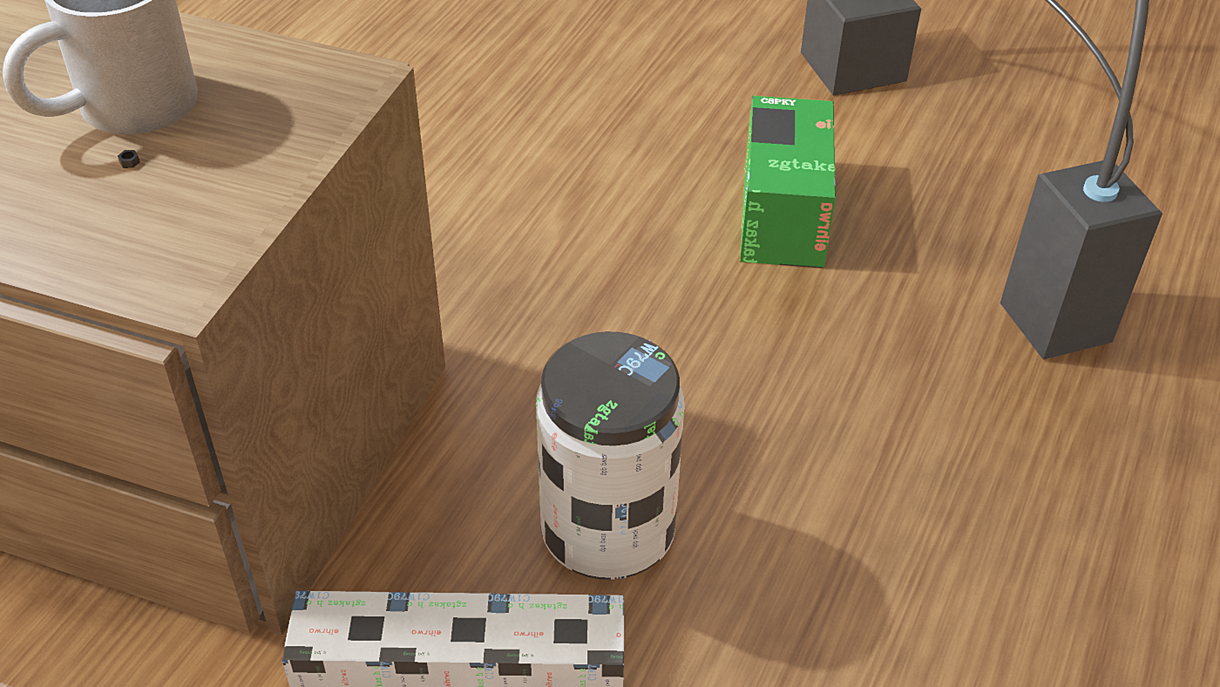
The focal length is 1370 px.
- sensor-to-jar located at <609, 453> distance: 782 mm
- the nut located at <128, 159> distance from viewpoint: 745 mm
- nearer the camera, the spot at pixel <115, 284> or the box located at <454, 640>: The spot at pixel <115, 284>
- lens-to-mug located at <111, 64> distance: 735 mm
- point-to-point distance the mug located at <111, 64>–the nut located at <128, 159>: 51 mm
- estimated depth of the spot at pixel <1098, 146>: 1197 mm
- greater camera distance (the spot at pixel <1139, 420>, the spot at pixel <652, 163>): The spot at pixel <652, 163>
- the spot at pixel <152, 554> camera depth: 802 mm
